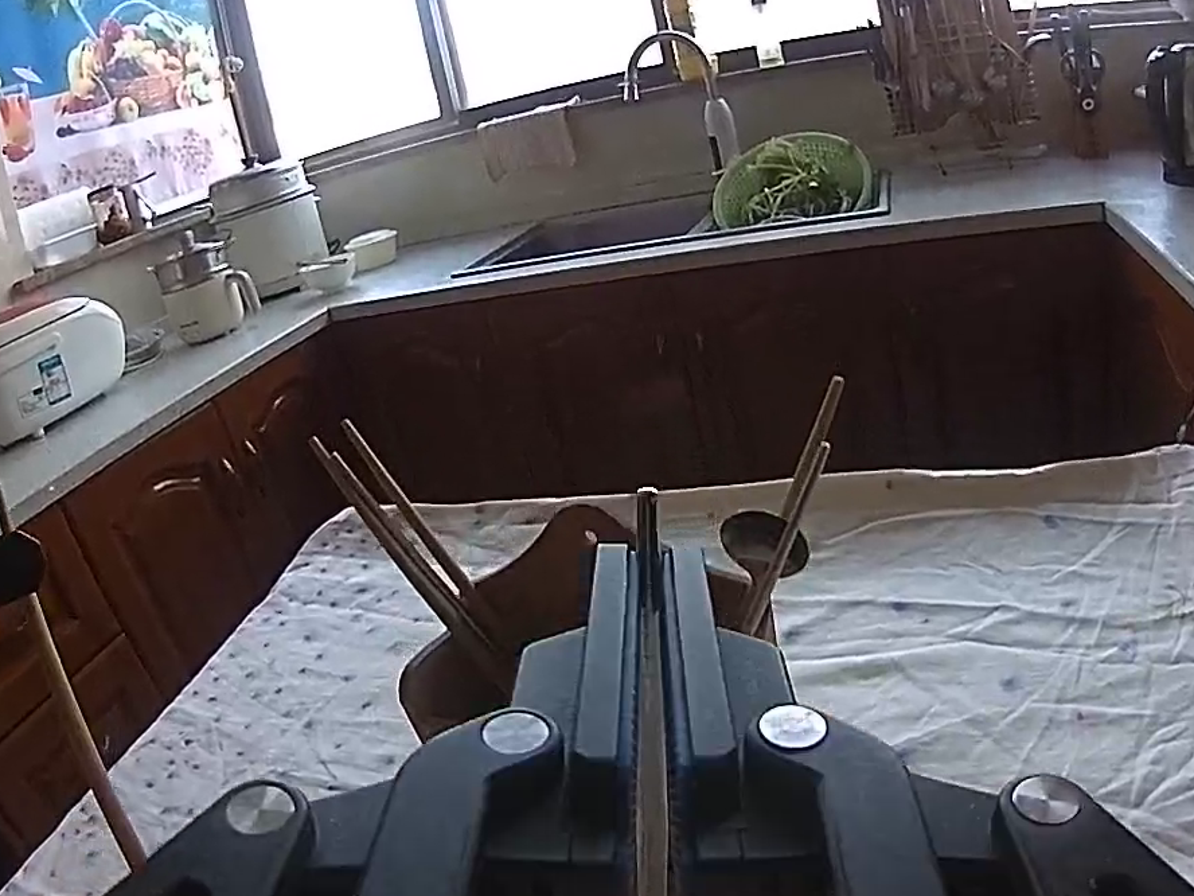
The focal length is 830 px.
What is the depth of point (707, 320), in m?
1.373
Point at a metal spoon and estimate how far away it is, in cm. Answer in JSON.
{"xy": [761, 542], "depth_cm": 30.2}
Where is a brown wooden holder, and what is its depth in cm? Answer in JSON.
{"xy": [437, 677], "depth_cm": 33.5}
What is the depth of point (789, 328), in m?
1.337
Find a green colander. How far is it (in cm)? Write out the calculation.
Position in the image: (795, 186)
Endpoints: (715, 190), (870, 165)
Apparent size = sqrt((870 - 715)^2 + (190 - 165)^2) = 157 px
Actual size: about 30.5 cm
Depth = focal length * actual size / apparent size = 830 * 30.5 / 157 = 161.2 cm
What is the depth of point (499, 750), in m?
0.075
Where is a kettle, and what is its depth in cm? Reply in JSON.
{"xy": [1191, 132], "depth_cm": 106.7}
